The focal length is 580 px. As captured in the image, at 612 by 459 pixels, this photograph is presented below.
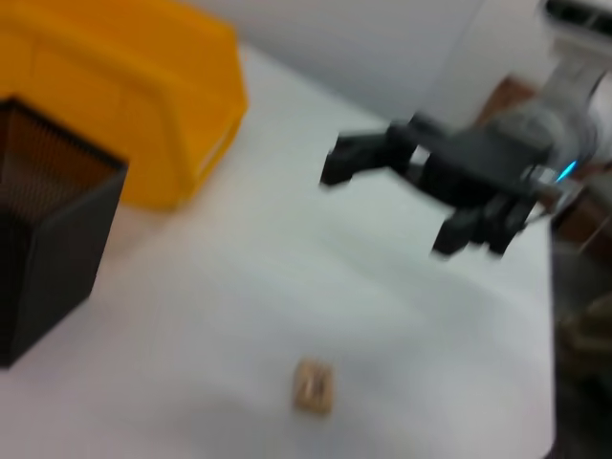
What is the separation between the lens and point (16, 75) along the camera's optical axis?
381 millimetres

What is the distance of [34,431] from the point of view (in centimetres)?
28.2

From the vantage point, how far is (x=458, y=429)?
1.298 ft

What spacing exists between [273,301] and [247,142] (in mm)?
233

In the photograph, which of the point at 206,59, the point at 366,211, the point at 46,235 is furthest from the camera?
the point at 366,211

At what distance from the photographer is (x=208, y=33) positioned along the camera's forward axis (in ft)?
1.551

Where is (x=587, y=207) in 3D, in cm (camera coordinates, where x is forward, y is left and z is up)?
(234.2, -114.5, 10.2)

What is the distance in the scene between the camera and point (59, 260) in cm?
28.7

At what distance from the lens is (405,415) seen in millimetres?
385

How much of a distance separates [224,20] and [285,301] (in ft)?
1.738

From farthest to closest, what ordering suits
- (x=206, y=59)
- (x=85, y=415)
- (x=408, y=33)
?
(x=408, y=33), (x=206, y=59), (x=85, y=415)

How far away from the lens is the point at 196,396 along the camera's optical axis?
330 millimetres

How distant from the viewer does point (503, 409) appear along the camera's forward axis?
1.409 ft

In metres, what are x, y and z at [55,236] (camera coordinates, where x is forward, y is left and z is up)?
(0.267, 0.111, -0.002)

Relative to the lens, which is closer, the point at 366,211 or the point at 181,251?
the point at 181,251

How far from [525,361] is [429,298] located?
91mm

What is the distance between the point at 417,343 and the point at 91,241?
0.255 metres

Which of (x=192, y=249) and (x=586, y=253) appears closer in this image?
(x=192, y=249)

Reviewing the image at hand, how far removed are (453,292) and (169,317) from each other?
0.269m

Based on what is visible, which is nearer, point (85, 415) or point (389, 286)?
point (85, 415)

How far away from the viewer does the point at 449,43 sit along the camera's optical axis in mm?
783

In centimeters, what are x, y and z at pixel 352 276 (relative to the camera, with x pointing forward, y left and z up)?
(48.0, -4.3, -3.7)

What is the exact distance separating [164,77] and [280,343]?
19.3 centimetres
